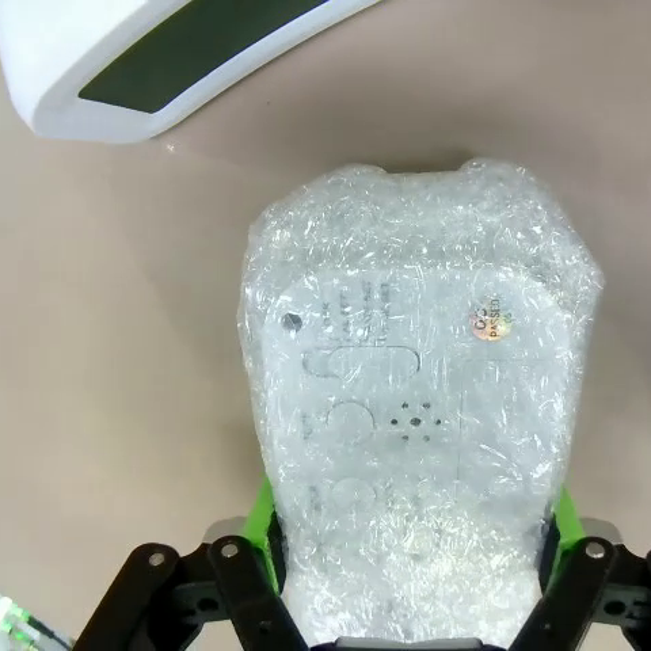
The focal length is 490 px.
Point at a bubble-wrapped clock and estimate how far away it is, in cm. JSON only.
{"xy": [414, 408], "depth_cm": 10.1}
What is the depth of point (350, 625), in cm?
12.2
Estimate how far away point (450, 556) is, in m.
0.113
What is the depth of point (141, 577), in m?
0.087
